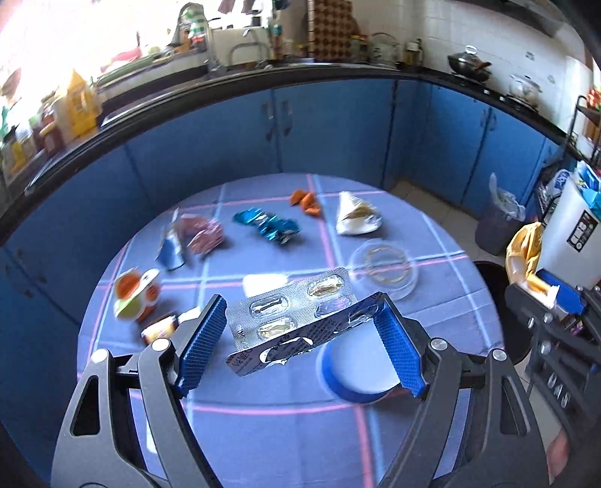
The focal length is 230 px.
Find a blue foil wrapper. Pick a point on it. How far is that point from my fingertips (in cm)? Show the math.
Where the fingertips would meet: pixel (299, 302), depth ≈ 13.1 cm
Blue foil wrapper: pixel (271, 225), depth ≈ 30.1 cm
Forward = object depth − fingertip depth = 30.1 − 13.1 = 17.0 cm
Right of the fingertips ≈ -3.7 cm
Down from the fingertips ≈ -5.7 cm
Total distance = √(forward² + right² + down²) = √(17.0² + (-3.7)² + (-5.7)²) = 18.3 cm
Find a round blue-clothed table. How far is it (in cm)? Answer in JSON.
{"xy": [262, 431], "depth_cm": 15.4}
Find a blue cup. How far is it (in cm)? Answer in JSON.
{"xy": [357, 371], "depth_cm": 15.1}
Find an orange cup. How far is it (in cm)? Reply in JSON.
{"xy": [135, 296], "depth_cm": 21.5}
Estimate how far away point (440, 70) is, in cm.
113.9
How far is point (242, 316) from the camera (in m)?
0.113
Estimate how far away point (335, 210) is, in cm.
35.1
